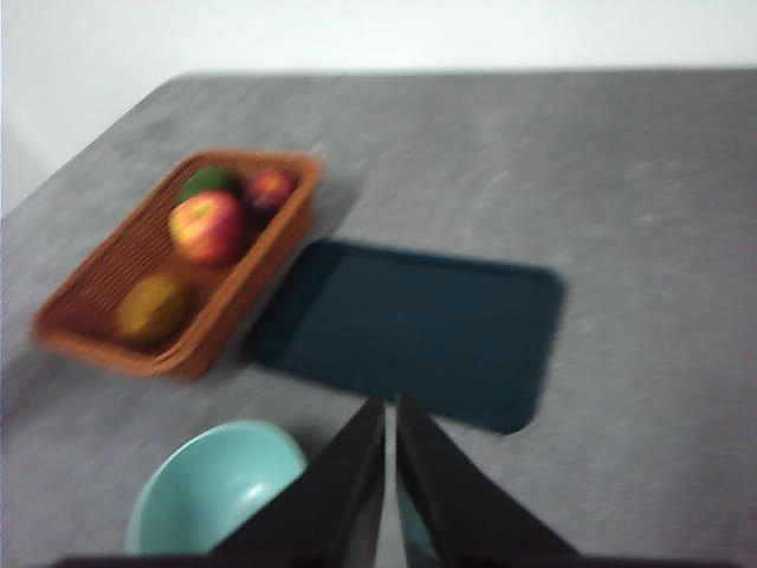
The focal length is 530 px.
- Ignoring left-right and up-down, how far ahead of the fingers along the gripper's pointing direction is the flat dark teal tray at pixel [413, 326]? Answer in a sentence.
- In the gripper's forward direction, the gap from the tips to the flat dark teal tray measures 319 millimetres.
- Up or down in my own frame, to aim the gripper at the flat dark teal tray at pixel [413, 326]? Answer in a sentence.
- For pointing at the flat dark teal tray at pixel [413, 326], the required vertical shift in the gripper frame is down.
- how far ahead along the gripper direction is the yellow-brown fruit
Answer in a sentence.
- The approach depth from the fingertips to the yellow-brown fruit is about 343 millimetres.
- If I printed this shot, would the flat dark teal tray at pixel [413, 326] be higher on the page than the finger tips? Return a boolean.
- True.
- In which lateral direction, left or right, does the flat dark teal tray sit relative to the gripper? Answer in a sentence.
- Relative to the end effector, the flat dark teal tray falls on the right.
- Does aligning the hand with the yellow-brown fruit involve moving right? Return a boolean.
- False
